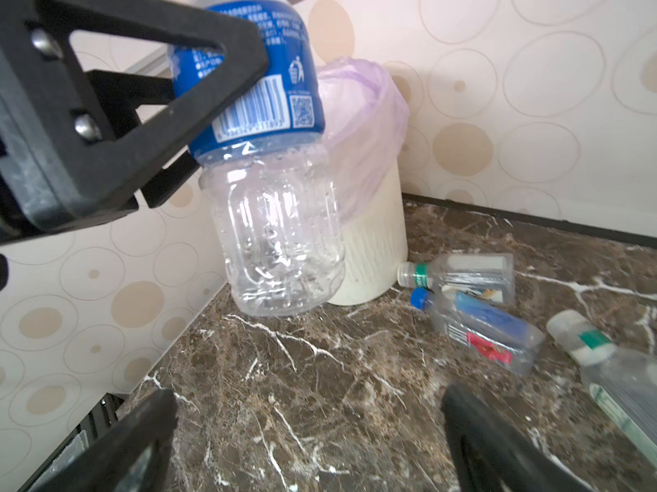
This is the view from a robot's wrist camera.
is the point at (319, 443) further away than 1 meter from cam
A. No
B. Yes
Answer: A. No
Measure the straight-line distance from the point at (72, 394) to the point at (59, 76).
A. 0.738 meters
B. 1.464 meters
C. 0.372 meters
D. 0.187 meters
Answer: A. 0.738 meters
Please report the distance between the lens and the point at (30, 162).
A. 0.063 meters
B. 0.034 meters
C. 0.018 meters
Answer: A. 0.063 meters
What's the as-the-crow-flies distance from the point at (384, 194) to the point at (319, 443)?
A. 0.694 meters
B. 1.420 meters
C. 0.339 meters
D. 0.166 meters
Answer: C. 0.339 meters
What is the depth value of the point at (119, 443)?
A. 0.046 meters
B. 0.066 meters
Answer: B. 0.066 meters
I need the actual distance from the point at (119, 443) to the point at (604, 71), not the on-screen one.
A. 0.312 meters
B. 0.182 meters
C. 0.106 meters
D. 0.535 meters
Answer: D. 0.535 meters
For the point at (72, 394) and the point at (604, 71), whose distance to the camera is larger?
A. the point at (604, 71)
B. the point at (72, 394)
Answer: B. the point at (72, 394)
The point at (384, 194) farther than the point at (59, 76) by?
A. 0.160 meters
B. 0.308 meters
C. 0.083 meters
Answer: B. 0.308 meters
